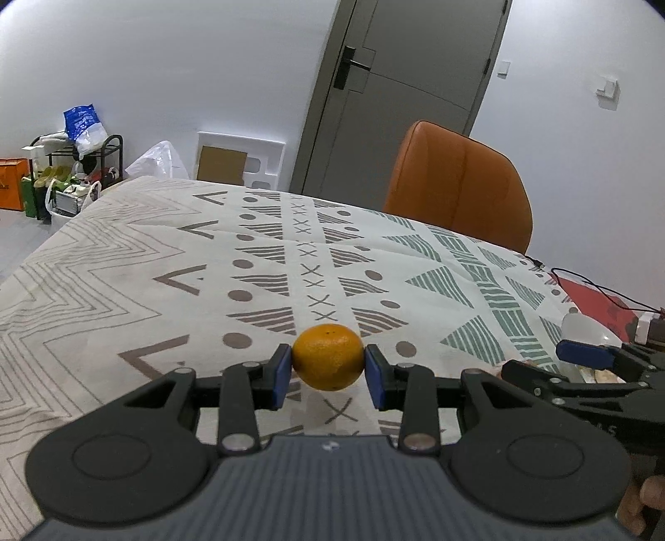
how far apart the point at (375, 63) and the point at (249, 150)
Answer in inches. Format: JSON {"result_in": 30.5}
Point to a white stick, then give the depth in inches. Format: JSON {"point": null, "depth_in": null}
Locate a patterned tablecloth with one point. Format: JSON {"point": [146, 266]}
